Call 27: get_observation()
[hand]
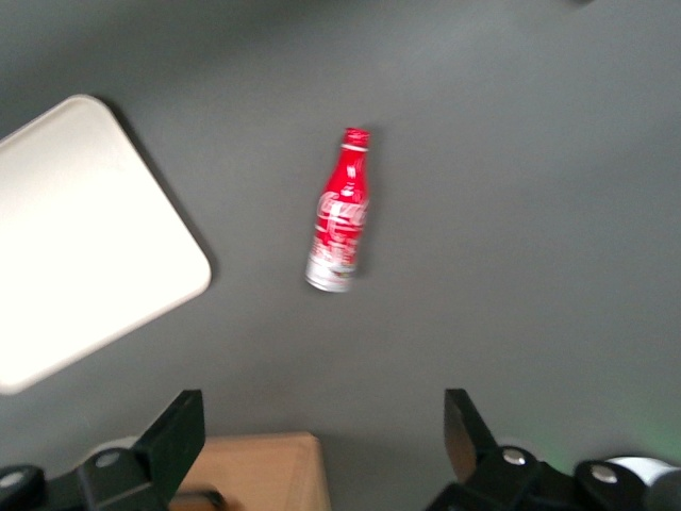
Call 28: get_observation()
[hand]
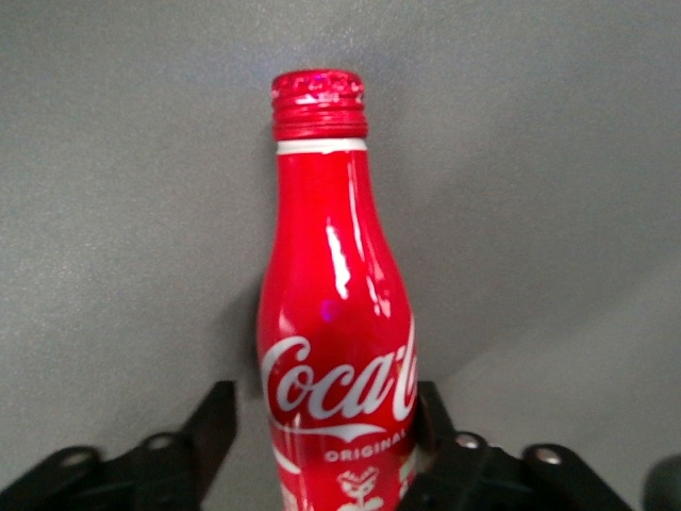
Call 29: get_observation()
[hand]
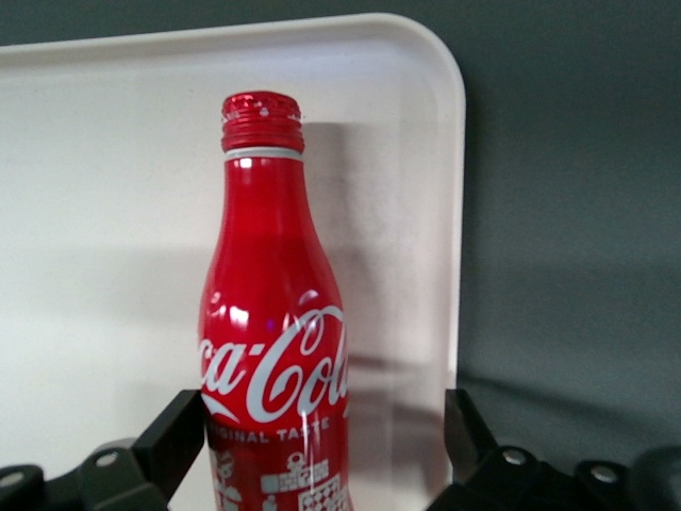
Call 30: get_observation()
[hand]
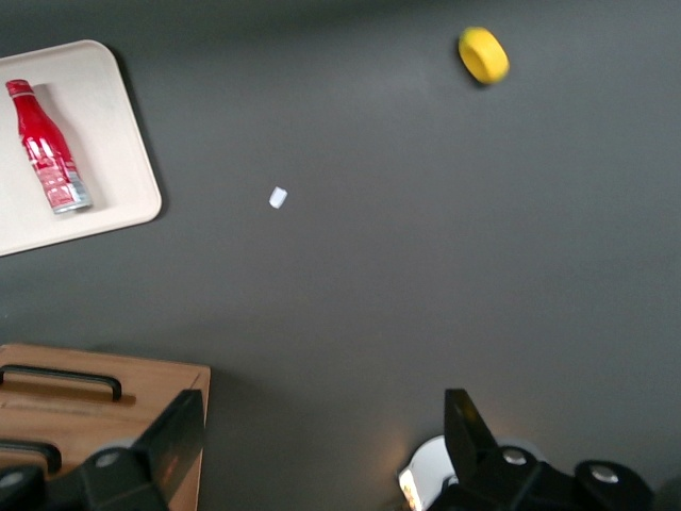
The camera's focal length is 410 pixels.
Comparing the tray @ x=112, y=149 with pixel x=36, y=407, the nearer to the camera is pixel x=36, y=407.
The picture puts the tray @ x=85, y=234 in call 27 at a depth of 51 cm.
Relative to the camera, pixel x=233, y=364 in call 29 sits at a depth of 13 cm.
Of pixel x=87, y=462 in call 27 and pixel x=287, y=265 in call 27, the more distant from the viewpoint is pixel x=287, y=265 in call 27.
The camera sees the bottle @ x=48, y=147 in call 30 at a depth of 59 cm.
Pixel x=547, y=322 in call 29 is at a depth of 17 cm.
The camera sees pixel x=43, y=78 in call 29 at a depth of 21 cm.
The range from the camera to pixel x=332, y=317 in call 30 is 71 cm.
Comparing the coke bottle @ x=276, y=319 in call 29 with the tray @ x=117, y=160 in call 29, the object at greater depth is the tray.
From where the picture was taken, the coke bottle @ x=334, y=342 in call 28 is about 11 cm away.
